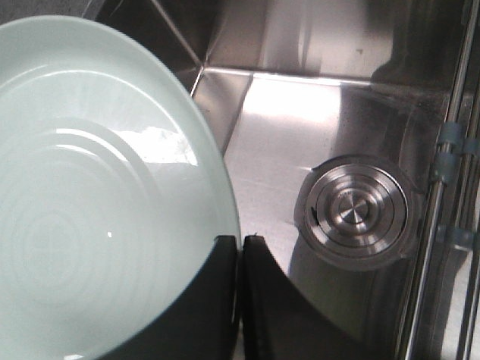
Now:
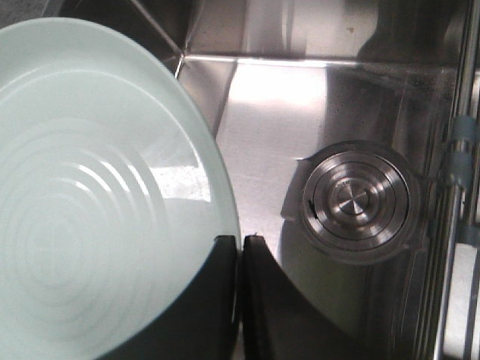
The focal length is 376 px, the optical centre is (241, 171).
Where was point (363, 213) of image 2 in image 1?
[363, 222]
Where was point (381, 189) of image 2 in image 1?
[381, 200]
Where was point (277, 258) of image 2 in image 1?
[279, 259]
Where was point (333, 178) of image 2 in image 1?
[336, 188]
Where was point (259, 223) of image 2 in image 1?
[263, 227]
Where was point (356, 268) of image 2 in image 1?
[353, 274]
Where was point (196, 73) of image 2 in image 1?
[213, 85]
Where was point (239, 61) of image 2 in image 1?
[255, 75]
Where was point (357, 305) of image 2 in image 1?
[352, 309]
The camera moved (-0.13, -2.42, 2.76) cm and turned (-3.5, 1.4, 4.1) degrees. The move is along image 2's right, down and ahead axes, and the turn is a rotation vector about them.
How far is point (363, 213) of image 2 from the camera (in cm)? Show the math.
Match in image 1: (363, 222)
Lens distortion: small
Corrected for the turn = (363, 222) rotated by (3.5, -1.4, -4.1) degrees = (355, 190)
Shift in y = 190 - 213 = -23 px
Pixels from centre = 190 - 171 = 19 px
Depth = (focal length * move down - pixels from centre * move ahead) / shift = (376 * (-2.42) - 19 * 2.76) / (-23) = (-909.92 - 52.44) / (-23) = -962.36 / (-23) = 41.8 cm
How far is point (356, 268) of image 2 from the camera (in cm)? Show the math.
Match in image 1: (353, 274)
Lens distortion: small
Corrected for the turn = (353, 274) rotated by (3.5, -1.4, -4.1) degrees = (348, 241)
Shift in y = 241 - 268 = -27 px
Pixels from centre = 241 - 171 = 70 px
Depth = (focal length * move down - pixels from centre * move ahead) / shift = (376 * (-2.42) - 70 * 2.76) / (-27) = (-909.92 - 193.2) / (-27) = -1103.12 / (-27) = 40.9 cm
